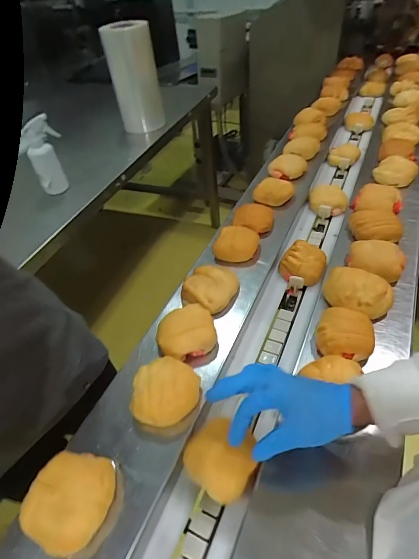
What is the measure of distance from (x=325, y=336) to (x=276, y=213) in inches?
14.54

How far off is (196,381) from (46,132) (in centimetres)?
85.6

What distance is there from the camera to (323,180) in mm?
1036

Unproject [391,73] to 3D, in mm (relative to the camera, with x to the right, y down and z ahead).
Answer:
(787, -890, 1460)

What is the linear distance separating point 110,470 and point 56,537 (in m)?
0.085

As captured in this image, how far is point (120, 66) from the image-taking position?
118.4cm

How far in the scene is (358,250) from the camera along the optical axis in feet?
2.081

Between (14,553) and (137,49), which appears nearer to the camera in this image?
(14,553)

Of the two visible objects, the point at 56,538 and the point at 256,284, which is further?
the point at 256,284

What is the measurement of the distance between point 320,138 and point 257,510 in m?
0.978

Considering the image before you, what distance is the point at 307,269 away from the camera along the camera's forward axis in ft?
2.223

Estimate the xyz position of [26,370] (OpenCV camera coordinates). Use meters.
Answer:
(-0.266, 0.132, 0.491)

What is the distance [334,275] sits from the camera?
0.584 meters

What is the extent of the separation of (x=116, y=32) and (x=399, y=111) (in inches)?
36.55

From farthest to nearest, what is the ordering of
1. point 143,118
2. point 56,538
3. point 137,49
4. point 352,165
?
1. point 143,118
2. point 137,49
3. point 352,165
4. point 56,538

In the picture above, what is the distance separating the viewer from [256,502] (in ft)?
1.337

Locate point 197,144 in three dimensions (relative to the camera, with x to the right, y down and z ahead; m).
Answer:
(-0.073, -0.846, 2.123)

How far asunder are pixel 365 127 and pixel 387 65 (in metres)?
0.668

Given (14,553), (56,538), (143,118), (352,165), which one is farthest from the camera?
(143,118)

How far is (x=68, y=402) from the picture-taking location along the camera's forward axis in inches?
23.34

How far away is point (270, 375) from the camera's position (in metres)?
0.400

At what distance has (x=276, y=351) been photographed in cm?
59.4

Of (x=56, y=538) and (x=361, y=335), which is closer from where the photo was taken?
(x=56, y=538)
